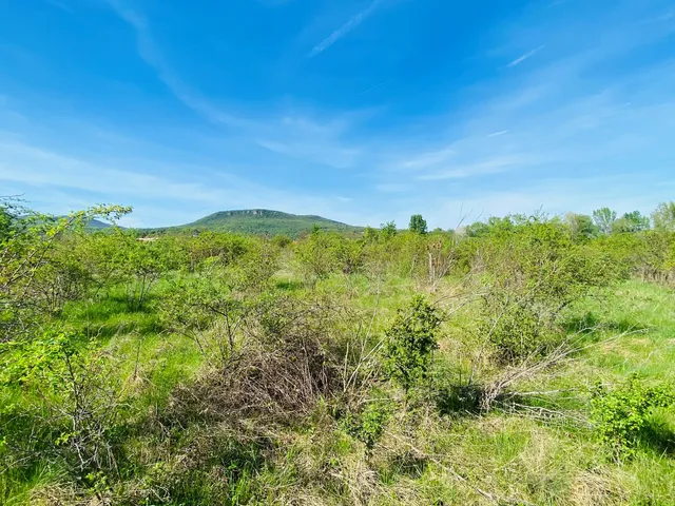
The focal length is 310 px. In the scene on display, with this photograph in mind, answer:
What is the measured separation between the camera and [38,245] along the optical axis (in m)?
3.03

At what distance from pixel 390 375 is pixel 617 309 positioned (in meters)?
9.36

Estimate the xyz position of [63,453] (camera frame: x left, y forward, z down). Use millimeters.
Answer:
(2403, 2686, 1764)

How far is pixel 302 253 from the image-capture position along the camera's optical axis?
44.5 feet

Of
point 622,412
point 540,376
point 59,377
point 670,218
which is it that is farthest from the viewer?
point 670,218

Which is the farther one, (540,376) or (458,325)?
(458,325)

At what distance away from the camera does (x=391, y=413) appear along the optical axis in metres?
3.51

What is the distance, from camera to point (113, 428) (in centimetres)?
299

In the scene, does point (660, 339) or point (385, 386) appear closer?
point (385, 386)

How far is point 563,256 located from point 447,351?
4031 mm

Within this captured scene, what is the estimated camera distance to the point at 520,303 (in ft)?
17.6

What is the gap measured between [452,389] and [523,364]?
3.31 feet

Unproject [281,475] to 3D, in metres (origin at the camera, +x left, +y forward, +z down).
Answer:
(0.53, 2.85, 2.08)

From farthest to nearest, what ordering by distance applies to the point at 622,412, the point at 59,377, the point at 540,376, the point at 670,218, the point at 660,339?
1. the point at 670,218
2. the point at 660,339
3. the point at 540,376
4. the point at 622,412
5. the point at 59,377

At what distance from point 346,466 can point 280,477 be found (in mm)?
635

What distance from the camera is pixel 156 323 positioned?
271 inches

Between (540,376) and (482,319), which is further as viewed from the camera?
(482,319)

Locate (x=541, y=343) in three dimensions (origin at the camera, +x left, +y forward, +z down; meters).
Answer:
(-3.34, 5.00, 1.47)

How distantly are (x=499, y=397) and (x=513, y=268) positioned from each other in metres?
4.62

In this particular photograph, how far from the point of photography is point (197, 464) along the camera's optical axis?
297cm

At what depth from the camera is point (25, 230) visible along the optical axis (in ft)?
11.4

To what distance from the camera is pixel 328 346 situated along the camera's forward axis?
455 cm

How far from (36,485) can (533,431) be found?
188 inches
